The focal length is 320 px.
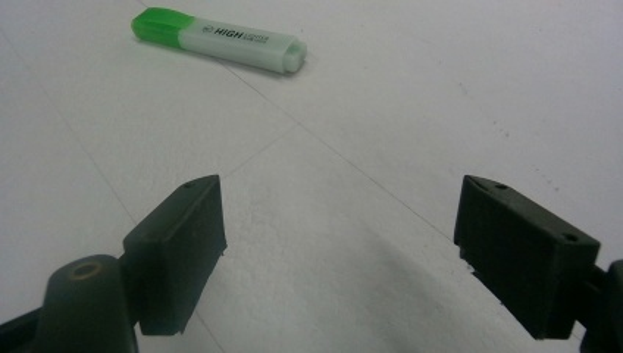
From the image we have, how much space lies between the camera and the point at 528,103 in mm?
180

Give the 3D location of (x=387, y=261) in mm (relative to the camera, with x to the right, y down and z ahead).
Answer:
(32, 35, 132)

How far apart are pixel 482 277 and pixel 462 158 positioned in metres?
0.088

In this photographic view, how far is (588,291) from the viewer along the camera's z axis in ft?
0.209

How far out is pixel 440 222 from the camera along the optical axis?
141mm

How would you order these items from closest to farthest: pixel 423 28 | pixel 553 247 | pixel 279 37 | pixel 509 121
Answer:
pixel 553 247, pixel 509 121, pixel 279 37, pixel 423 28

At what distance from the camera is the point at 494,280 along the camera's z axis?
0.267 feet

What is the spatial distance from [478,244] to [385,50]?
157 millimetres

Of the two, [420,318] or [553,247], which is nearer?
[553,247]

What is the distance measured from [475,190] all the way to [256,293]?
8.8cm

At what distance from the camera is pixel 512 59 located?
201mm

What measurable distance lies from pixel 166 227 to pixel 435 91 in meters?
0.168

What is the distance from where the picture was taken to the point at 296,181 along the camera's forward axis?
154 mm

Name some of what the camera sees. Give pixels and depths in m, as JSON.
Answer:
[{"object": "highlighter", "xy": [221, 40], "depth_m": 0.196}]

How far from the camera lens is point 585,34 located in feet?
0.703

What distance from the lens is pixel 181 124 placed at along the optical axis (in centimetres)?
17.7

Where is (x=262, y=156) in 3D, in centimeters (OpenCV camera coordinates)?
(-2.5, -1.0, 16.3)

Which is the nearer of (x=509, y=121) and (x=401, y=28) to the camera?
(x=509, y=121)
